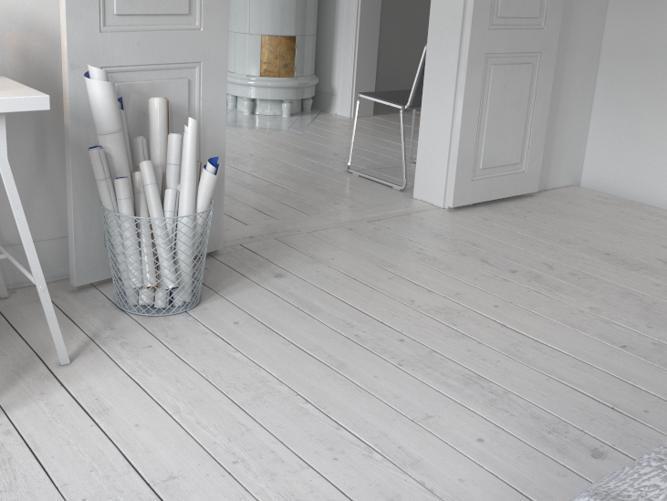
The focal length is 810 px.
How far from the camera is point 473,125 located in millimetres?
3935

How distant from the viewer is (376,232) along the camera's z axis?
3650 mm

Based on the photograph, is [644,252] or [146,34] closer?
[146,34]

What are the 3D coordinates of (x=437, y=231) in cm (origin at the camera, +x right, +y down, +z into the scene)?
(47, -9, 372)

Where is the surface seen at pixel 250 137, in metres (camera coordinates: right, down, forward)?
(-0.57, -0.77, 5.49)

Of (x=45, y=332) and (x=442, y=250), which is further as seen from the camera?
(x=442, y=250)

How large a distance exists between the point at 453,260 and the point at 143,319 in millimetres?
1341

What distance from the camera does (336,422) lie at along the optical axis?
2.10 m

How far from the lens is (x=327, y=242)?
11.4ft

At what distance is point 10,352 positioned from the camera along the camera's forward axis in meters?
2.34

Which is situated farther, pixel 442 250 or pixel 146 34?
pixel 442 250

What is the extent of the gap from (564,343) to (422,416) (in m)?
0.73

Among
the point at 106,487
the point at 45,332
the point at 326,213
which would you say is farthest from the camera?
the point at 326,213

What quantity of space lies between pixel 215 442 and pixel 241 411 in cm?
15

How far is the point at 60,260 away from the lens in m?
2.88

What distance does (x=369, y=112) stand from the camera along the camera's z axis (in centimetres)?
654

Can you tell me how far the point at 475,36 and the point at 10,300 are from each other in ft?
7.76

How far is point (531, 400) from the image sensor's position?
7.51 ft

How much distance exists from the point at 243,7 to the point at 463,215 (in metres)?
2.95

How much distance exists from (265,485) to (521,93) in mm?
2836

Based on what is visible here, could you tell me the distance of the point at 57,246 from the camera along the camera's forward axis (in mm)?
2852

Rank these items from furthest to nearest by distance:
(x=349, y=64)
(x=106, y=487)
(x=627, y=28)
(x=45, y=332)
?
(x=349, y=64) > (x=627, y=28) > (x=45, y=332) > (x=106, y=487)

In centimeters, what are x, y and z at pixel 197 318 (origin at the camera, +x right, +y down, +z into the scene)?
(-45, 22, 265)
